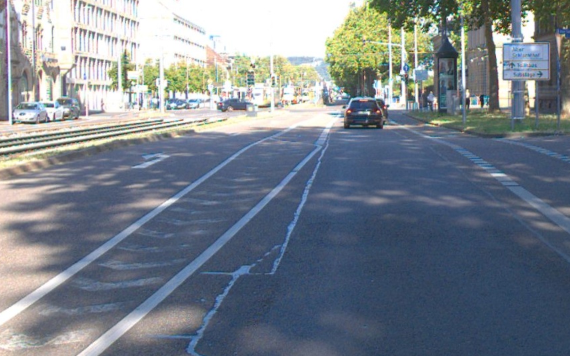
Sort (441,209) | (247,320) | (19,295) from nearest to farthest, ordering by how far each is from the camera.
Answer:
(247,320), (19,295), (441,209)

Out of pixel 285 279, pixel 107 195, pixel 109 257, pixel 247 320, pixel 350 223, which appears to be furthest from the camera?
pixel 107 195

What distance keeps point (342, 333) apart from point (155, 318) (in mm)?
1390

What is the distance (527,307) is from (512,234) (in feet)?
13.4

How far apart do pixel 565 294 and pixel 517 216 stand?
506 cm

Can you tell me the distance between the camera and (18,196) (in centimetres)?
1627

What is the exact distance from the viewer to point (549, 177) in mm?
18479

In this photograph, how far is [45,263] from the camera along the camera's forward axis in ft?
33.1

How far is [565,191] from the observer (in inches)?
642

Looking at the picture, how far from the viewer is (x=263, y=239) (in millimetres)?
11593

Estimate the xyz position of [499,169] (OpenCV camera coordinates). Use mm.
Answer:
(4050, -138, 20090)

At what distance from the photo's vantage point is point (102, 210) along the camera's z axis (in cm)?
1446

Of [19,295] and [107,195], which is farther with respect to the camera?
[107,195]

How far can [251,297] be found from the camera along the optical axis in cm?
834

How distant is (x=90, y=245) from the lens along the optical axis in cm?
1131

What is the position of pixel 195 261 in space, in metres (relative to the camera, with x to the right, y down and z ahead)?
(-0.81, 0.73, 10.11)

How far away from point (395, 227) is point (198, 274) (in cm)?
367

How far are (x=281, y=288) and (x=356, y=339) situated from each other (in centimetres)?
187

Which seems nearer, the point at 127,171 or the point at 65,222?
the point at 65,222

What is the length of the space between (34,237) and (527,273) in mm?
5377

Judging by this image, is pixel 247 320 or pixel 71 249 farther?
pixel 71 249

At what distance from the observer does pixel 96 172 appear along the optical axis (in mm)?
20730

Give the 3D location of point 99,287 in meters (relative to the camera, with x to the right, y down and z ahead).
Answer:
(-1.47, 0.82, 8.92)
